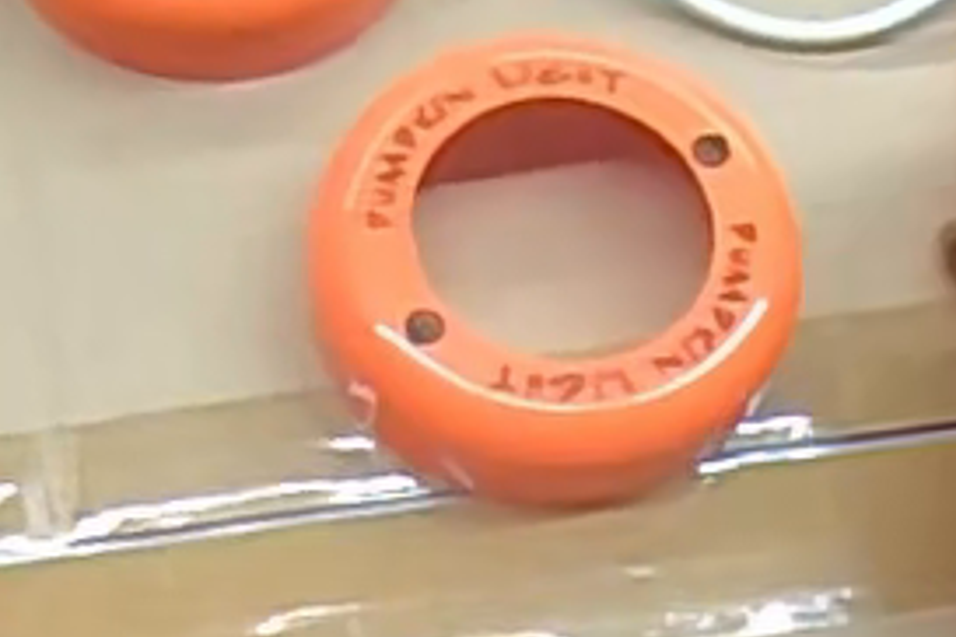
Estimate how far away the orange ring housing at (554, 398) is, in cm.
27.6
